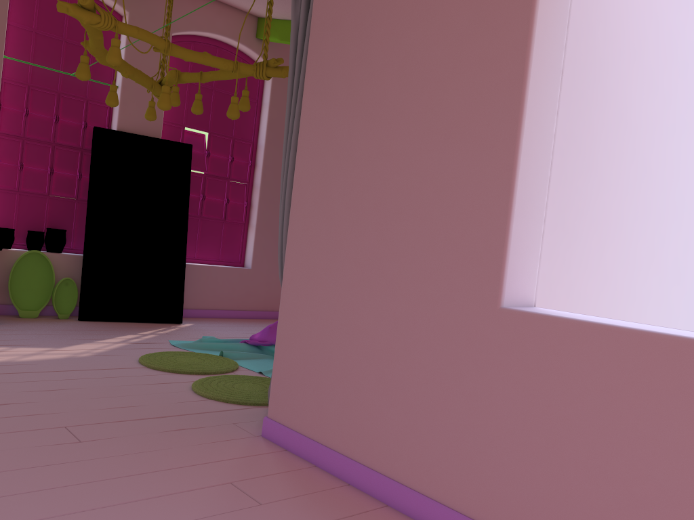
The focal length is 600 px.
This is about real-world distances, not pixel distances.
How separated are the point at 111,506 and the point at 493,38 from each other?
2.34m

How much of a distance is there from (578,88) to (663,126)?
923mm

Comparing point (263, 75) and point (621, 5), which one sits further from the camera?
point (263, 75)

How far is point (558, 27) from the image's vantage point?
2347 millimetres

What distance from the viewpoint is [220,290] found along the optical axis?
8160mm

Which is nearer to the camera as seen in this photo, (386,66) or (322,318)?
(386,66)

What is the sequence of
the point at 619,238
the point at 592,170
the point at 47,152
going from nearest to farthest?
the point at 592,170, the point at 619,238, the point at 47,152

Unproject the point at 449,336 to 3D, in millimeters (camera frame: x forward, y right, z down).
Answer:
(2428, 415, 280)

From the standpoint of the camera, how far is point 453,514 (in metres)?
2.34

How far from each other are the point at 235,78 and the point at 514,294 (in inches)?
137

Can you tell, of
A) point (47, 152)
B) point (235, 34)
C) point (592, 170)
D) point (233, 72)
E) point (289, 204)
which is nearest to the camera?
point (592, 170)

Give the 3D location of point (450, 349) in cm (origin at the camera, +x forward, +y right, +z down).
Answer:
(242, 42, 33)

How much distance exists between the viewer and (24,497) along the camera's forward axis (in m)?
2.29

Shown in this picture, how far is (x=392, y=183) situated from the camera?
2732 millimetres

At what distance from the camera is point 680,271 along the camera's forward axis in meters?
3.59

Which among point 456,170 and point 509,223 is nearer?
point 509,223

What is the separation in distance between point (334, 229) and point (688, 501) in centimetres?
187

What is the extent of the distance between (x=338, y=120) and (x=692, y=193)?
2211 millimetres

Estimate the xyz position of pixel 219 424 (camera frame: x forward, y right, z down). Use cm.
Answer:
(347, -73, 91)

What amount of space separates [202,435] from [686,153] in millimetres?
3174

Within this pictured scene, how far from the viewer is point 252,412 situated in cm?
381

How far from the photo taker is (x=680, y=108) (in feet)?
11.0

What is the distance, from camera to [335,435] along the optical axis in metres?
2.90
